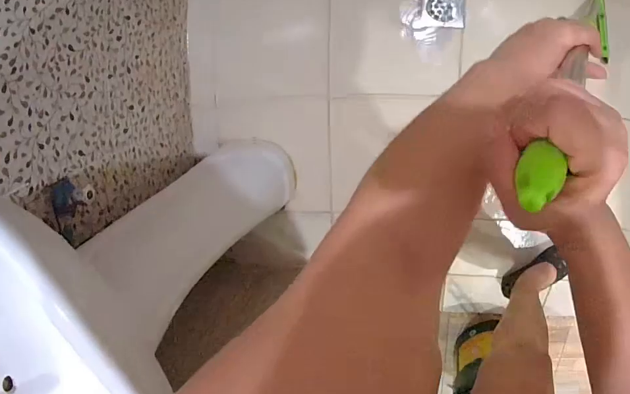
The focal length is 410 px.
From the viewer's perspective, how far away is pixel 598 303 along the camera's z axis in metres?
0.21

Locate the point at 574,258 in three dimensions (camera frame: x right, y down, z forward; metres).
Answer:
(0.163, 0.035, 0.216)

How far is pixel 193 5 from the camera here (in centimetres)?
97.0

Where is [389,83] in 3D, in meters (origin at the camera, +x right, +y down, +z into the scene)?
(0.164, -0.272, 0.922)

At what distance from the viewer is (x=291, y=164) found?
3.338 ft

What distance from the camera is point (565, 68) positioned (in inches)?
11.33

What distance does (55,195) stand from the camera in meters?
0.63

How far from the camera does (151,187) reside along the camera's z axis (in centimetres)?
93.4

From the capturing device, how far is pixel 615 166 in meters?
0.16

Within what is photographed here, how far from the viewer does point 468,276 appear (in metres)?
1.00

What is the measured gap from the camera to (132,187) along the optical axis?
853 mm

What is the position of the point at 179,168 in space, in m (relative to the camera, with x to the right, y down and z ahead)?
(-0.361, -0.085, 1.031)
